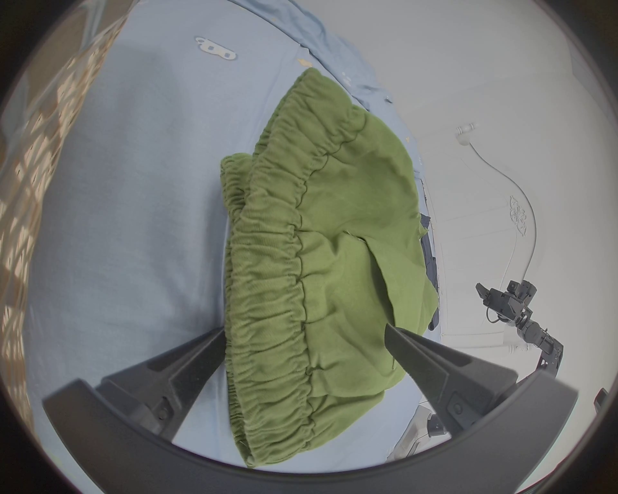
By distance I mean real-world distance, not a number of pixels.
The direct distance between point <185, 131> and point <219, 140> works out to 2cm.
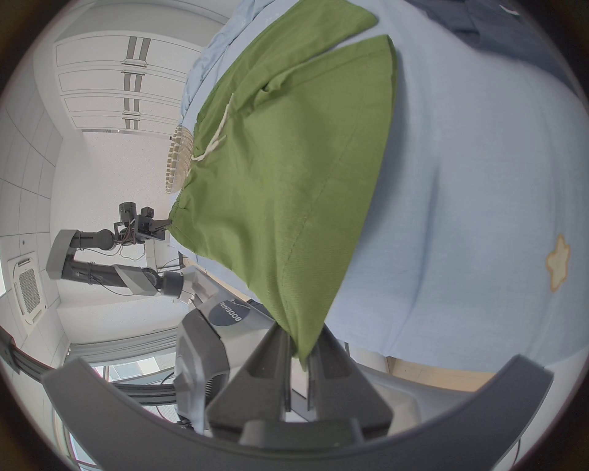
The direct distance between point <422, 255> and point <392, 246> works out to 2cm.
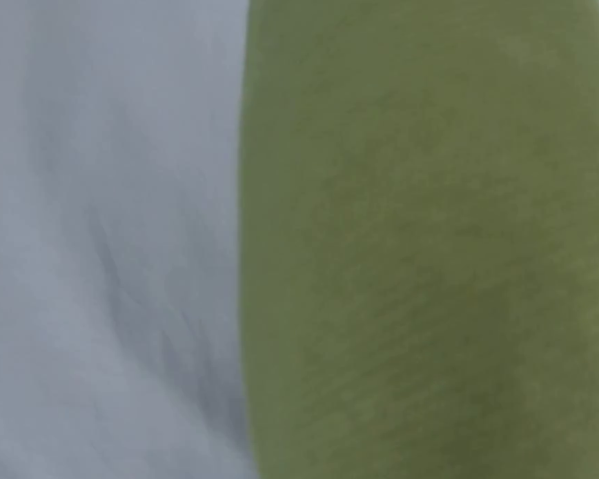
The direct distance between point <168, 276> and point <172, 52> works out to 10cm.
